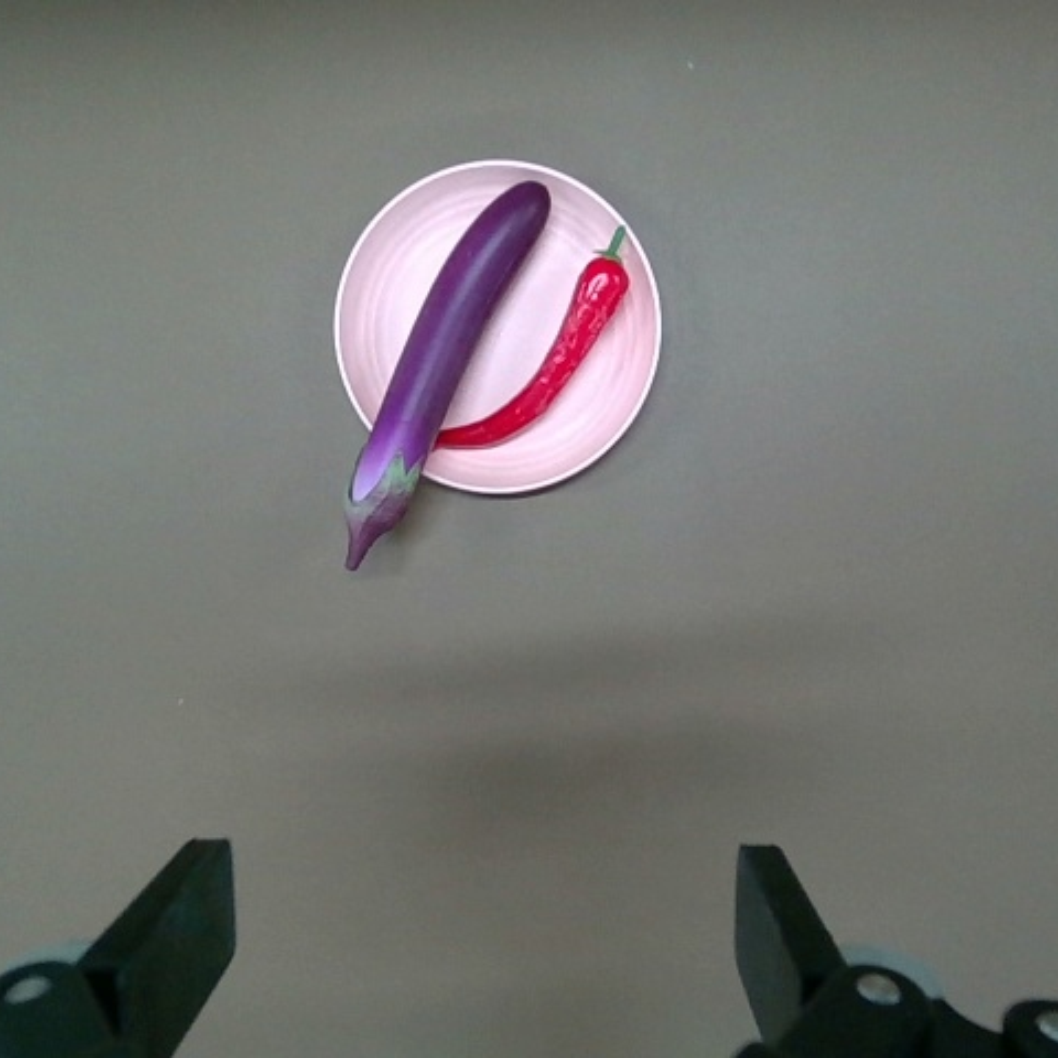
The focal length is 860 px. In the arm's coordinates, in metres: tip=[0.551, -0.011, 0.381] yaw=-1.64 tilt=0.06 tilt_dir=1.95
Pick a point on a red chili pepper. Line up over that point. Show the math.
Red chili pepper: pixel (602, 287)
Where the gripper would land: (559, 566)
Offset right in the picture ≈ 0.029 m
Offset up in the picture ≈ 0.169 m
Picture right, in the arm's axes = (cos(yaw), sin(yaw)) = (cos(-1.64), sin(-1.64)) = (-0.069, -0.998)
Picture up, in the arm's axes = (-sin(yaw), cos(yaw)) = (0.998, -0.069)
Move = offset right * picture right + offset up * picture up = 0.029 * (-0.069, -0.998) + 0.169 * (0.998, -0.069) = (0.167, -0.041) m
New position = tip + move = (0.551, -0.011) + (0.167, -0.041) = (0.718, -0.052) m
Distance to move = sqrt(0.167^2 + (-0.041)^2) = 0.172 m
Lined up to begin with (within 0.02 m)? 0.172 >= 0.02, so no
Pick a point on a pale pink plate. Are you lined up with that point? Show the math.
Pale pink plate: pixel (400, 252)
Where the gripper would land: (559, 566)
Offset right in the picture ≈ -0.095 m
Offset up in the picture ≈ 0.198 m
Picture right, in the arm's axes = (cos(yaw), sin(yaw)) = (cos(-1.64), sin(-1.64)) = (-0.069, -0.998)
Picture up, in the arm's axes = (-sin(yaw), cos(yaw)) = (0.998, -0.069)
Move = offset right * picture right + offset up * picture up = -0.095 * (-0.069, -0.998) + 0.198 * (0.998, -0.069) = (0.204, 0.081) m
New position = tip + move = (0.551, -0.011) + (0.204, 0.081) = (0.755, 0.070) m
Distance to move = sqrt(0.204^2 + 0.081^2) = 0.219 m
Lined up (within 0.02 m)? 0.219 >= 0.02, so no
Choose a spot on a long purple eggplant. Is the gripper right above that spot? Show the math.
Long purple eggplant: pixel (479, 270)
Where the gripper would land: (559, 566)
Offset right in the picture ≈ -0.043 m
Offset up in the picture ≈ 0.179 m
Picture right, in the arm's axes = (cos(yaw), sin(yaw)) = (cos(-1.64), sin(-1.64)) = (-0.069, -0.998)
Picture up, in the arm's axes = (-sin(yaw), cos(yaw)) = (0.998, -0.069)
Move = offset right * picture right + offset up * picture up = -0.043 * (-0.069, -0.998) + 0.179 * (0.998, -0.069) = (0.182, 0.031) m
New position = tip + move = (0.551, -0.011) + (0.182, 0.031) = (0.733, 0.020) m
Distance to move = sqrt(0.182^2 + 0.031^2) = 0.185 m
Lined up (within 0.02 m)? 0.185 >= 0.02, so no
